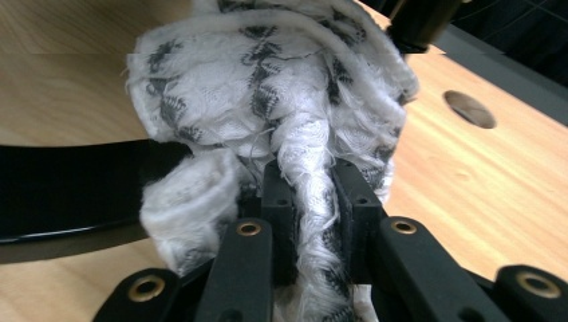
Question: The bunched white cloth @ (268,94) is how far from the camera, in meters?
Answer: 0.093 m

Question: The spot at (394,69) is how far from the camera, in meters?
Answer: 0.103 m

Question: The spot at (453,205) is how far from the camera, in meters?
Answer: 0.165 m

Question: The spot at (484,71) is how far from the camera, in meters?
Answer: 1.310 m

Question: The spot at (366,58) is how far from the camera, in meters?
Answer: 0.101 m

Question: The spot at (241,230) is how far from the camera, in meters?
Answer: 0.069 m

